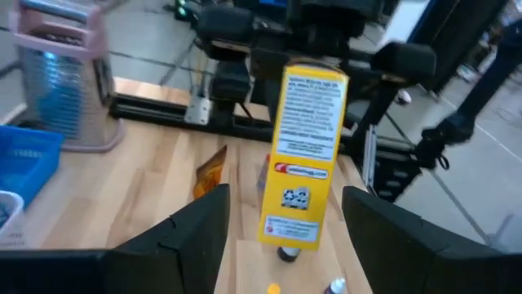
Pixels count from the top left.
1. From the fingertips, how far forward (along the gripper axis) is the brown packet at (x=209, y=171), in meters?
Approx. 0.278 meters.
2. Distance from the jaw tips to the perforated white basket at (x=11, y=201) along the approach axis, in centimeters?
16.2 centimeters ahead.
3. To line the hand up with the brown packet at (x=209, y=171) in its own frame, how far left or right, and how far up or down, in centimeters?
To line the gripper up with the brown packet at (x=209, y=171) in its own frame, it should move 9.5 centimeters to the left and 11.6 centimeters down.
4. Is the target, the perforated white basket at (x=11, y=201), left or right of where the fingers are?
Left, no doubt.
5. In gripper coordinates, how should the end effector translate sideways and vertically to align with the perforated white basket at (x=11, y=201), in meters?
It's 0.297 meters to the left and 0.101 meters down in the gripper's frame.
